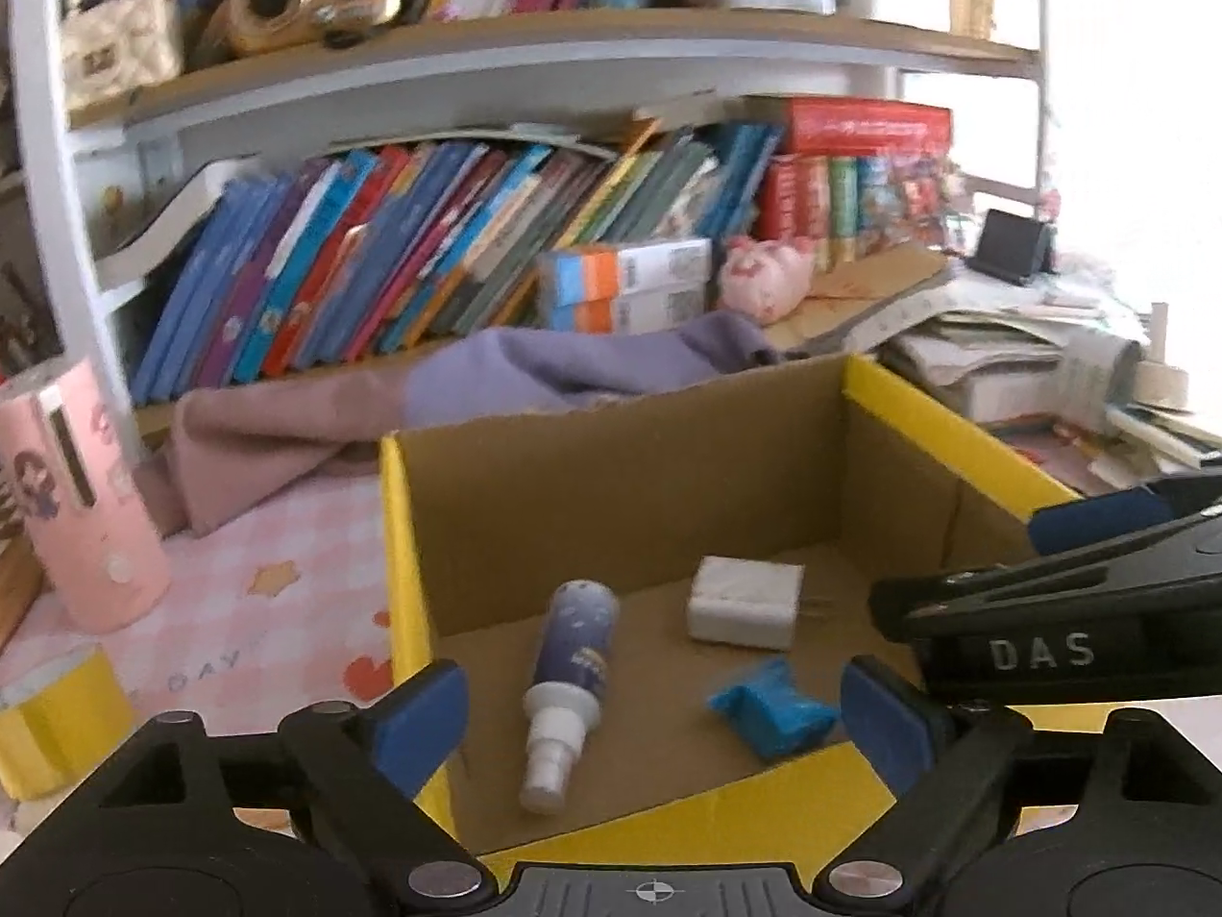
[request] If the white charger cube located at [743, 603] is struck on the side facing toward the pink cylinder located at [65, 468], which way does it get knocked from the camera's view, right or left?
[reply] right
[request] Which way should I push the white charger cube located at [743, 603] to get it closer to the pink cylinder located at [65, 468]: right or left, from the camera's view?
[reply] left
